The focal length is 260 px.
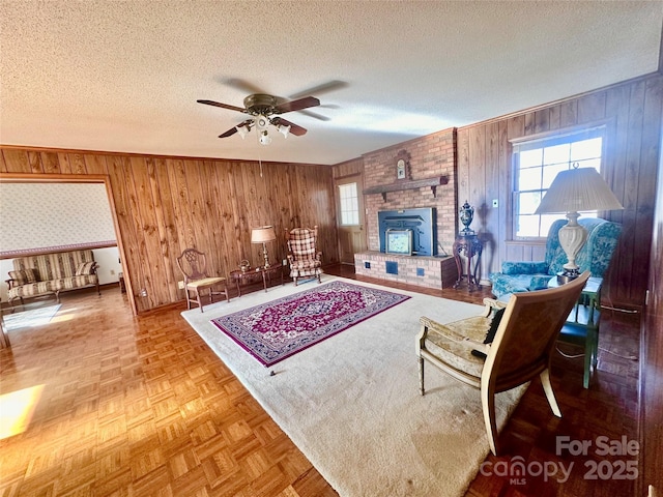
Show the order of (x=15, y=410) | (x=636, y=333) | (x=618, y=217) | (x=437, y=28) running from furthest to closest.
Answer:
(x=618, y=217), (x=636, y=333), (x=15, y=410), (x=437, y=28)

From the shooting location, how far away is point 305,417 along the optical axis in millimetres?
1639

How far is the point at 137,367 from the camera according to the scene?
243 cm

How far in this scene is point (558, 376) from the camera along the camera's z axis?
6.09 ft

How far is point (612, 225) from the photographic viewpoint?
2279 millimetres

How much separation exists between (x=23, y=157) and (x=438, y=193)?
5.55 metres

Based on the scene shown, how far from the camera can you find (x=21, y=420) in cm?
183

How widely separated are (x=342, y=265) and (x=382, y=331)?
3.56 metres

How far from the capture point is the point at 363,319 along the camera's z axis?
2975 mm

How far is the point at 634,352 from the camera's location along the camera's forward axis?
202cm

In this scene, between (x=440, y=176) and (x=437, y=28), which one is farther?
(x=440, y=176)

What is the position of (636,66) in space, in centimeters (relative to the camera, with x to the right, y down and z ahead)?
(263, -157, 226)

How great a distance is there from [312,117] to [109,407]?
125 inches

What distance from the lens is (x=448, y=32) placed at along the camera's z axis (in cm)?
166

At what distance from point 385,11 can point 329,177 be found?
15.6ft

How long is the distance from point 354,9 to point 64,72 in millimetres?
1928

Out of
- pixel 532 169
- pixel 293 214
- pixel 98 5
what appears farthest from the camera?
pixel 293 214

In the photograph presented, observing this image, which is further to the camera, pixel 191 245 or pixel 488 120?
pixel 191 245

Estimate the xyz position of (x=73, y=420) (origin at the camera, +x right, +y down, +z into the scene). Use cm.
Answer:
(-176, 118, 178)

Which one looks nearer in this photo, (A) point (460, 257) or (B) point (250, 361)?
(B) point (250, 361)

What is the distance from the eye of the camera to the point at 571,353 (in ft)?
6.89

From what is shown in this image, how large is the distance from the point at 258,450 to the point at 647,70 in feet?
14.2

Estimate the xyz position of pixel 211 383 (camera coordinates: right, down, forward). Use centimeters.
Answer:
(-96, 108, 210)
